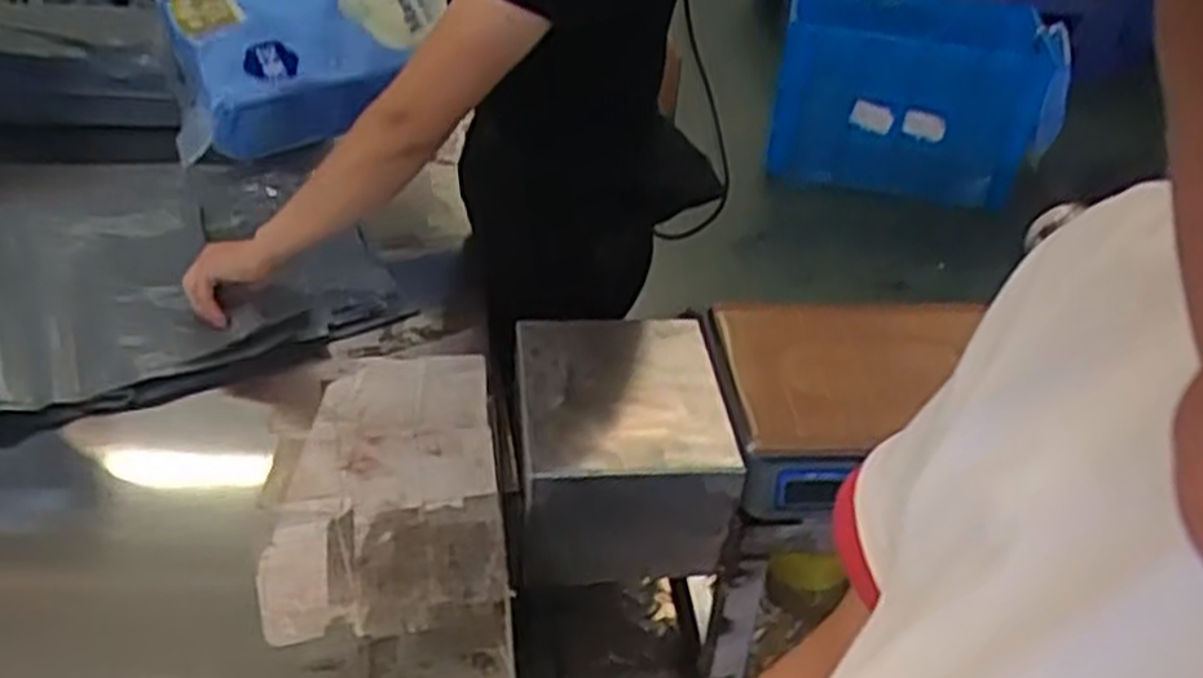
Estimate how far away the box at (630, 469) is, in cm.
105.7
